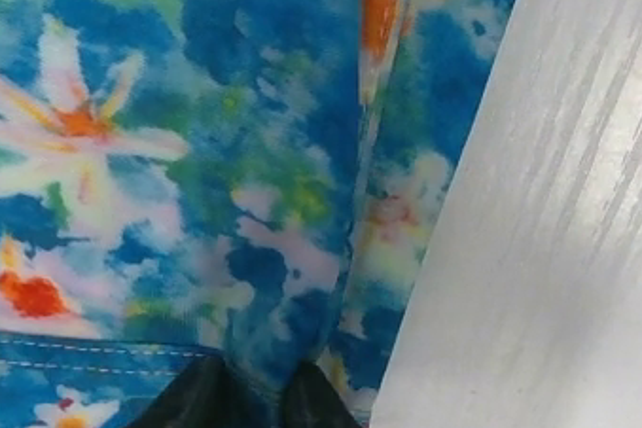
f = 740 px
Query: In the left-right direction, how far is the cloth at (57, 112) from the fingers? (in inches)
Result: left: 1.2 in
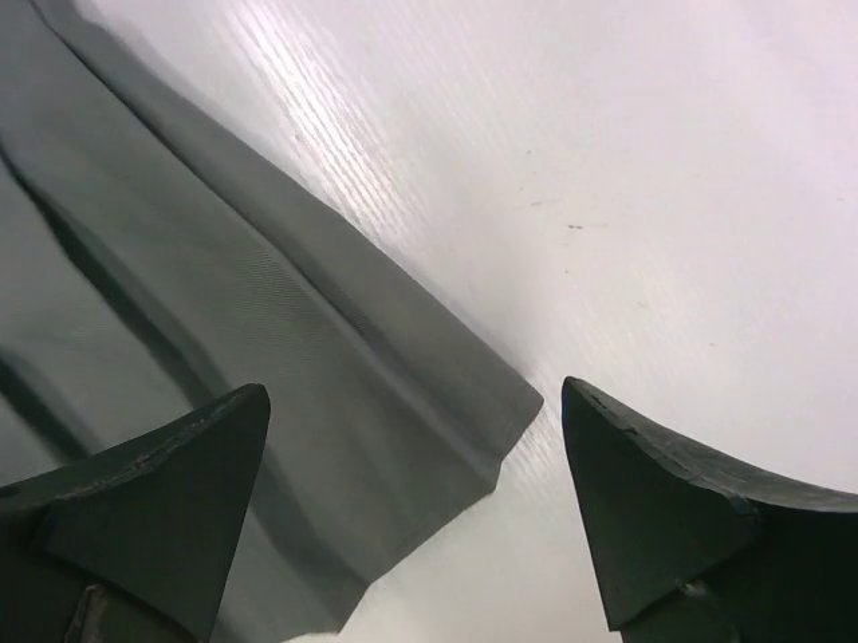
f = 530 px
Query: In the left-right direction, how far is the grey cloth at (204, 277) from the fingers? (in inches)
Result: left: 3.6 in
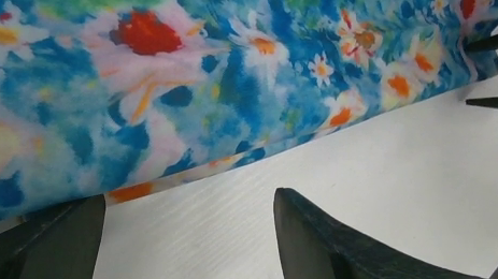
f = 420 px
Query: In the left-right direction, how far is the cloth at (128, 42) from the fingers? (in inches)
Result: left: 0.7 in
